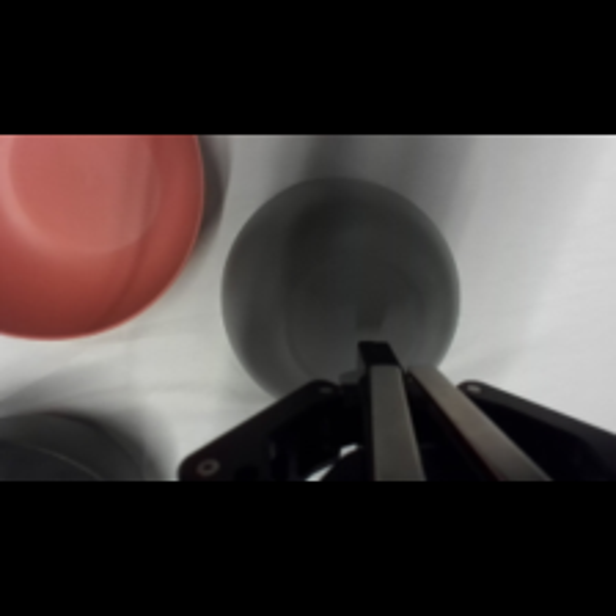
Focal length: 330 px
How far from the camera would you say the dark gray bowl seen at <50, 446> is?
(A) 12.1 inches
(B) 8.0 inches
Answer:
B
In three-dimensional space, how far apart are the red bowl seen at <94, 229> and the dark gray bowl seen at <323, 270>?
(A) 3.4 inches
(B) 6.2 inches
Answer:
B
